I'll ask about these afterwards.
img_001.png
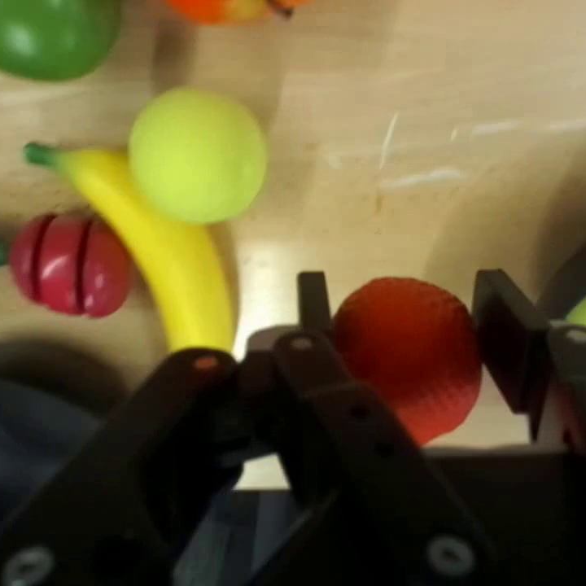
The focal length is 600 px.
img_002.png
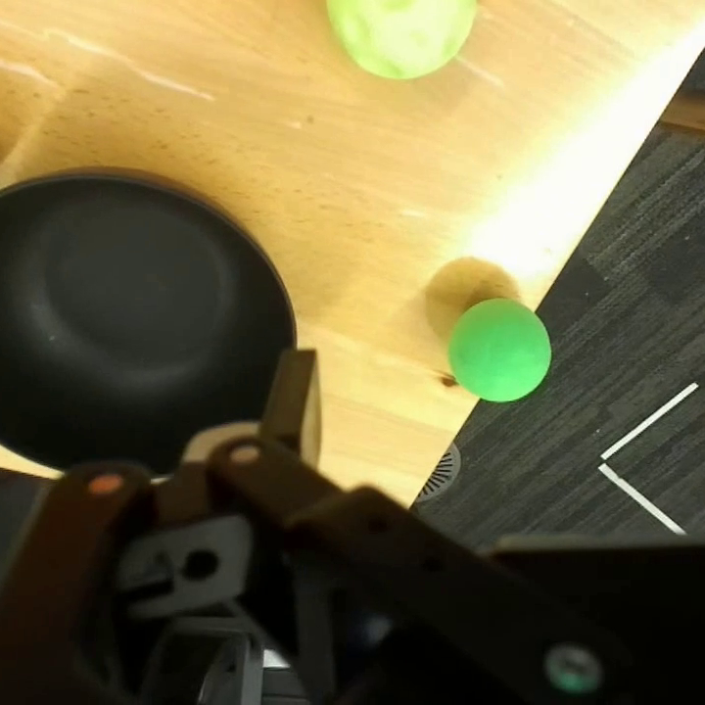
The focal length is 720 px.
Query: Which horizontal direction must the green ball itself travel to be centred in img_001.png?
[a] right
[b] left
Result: a
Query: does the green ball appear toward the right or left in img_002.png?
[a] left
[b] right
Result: b
